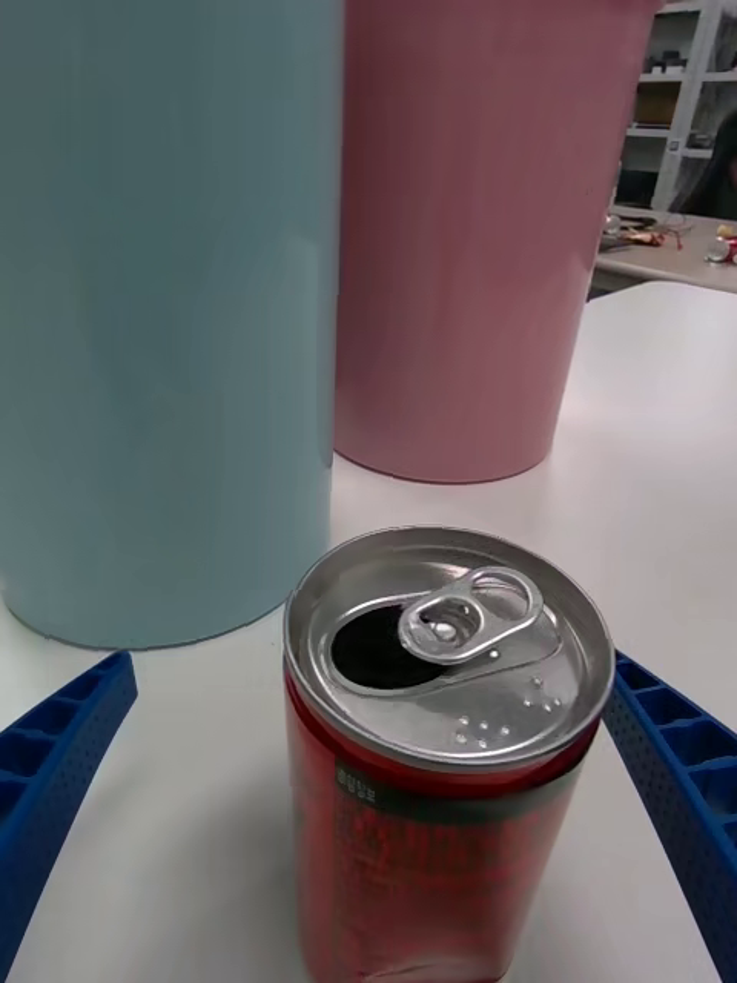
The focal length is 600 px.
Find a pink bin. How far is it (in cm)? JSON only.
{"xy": [476, 178], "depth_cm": 24.8}
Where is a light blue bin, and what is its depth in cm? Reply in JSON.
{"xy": [169, 223], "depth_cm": 15.1}
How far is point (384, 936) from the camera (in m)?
0.10
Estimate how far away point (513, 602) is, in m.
0.10
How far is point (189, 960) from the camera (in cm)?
14.3
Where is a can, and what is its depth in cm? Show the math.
Position in the image: (438, 728)
Edge pixels: (290, 754), (584, 754)
Apparent size = 584 − 290 = 294 px
Real size ≈ 4.4 cm
Distance from the camera = focal length × real size / apparent size = 600 × 4.4 / 294 = 9.0 cm
